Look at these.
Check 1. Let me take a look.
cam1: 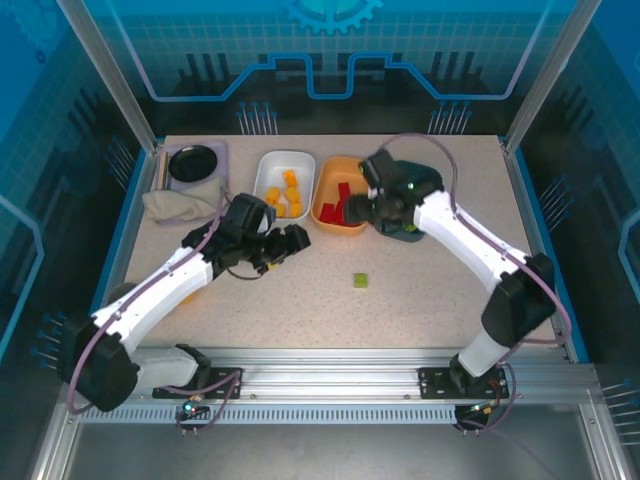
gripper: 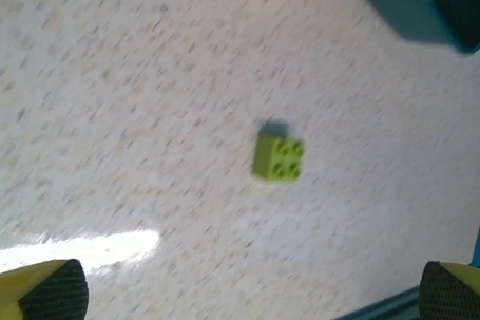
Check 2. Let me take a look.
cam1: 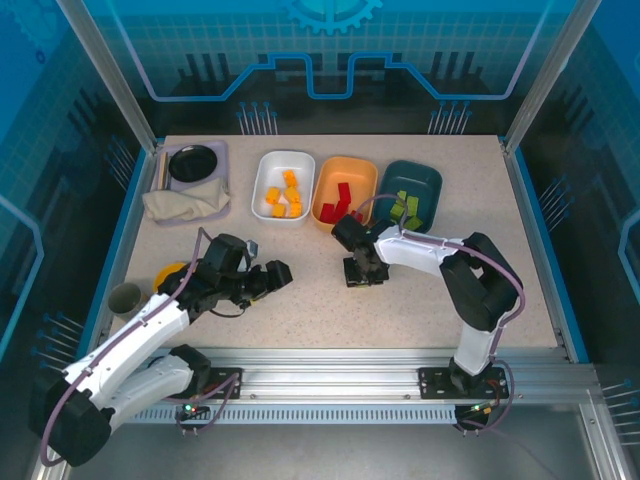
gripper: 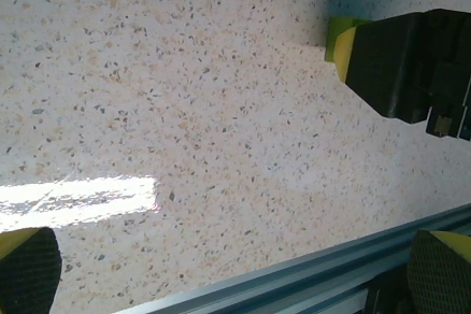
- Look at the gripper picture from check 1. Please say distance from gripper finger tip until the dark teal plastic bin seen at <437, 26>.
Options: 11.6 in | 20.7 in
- 11.6 in
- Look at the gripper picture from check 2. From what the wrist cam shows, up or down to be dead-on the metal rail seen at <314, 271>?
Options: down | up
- down
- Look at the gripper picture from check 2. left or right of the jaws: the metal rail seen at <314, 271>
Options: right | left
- right
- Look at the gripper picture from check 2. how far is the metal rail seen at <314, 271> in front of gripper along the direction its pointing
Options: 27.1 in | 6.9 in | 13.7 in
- 6.9 in
